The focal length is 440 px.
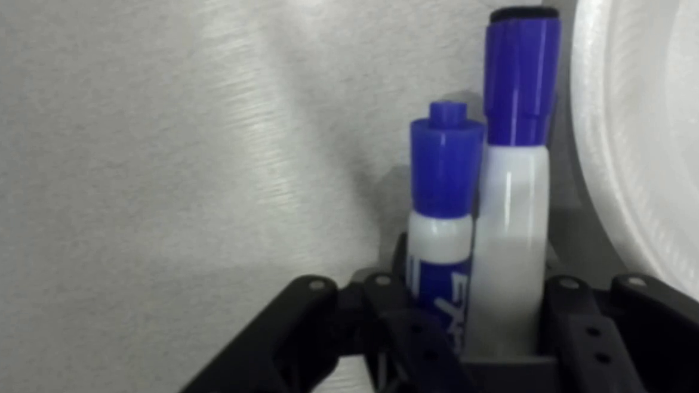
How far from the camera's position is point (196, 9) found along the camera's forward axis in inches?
6.50

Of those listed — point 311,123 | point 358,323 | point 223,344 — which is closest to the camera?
point 358,323

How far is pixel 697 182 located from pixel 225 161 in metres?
0.170

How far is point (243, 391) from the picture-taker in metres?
0.086

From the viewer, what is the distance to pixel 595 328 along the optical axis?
0.097 metres

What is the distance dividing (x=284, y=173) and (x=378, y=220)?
0.041 meters

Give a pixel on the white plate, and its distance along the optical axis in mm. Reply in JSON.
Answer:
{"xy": [593, 108], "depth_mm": 126}

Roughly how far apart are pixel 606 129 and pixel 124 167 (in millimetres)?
176

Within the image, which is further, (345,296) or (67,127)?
(67,127)

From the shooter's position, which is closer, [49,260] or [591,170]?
[591,170]

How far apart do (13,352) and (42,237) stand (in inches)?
2.50

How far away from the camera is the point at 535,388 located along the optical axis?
8.8 centimetres

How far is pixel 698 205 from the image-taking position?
0.484 feet

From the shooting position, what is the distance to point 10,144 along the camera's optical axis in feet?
0.616

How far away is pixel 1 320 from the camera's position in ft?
0.681

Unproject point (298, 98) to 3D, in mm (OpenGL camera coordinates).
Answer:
(-19, 37, -166)

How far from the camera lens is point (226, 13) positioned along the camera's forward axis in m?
0.164

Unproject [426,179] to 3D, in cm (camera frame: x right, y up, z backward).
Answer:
(2.2, 0.5, -12.2)
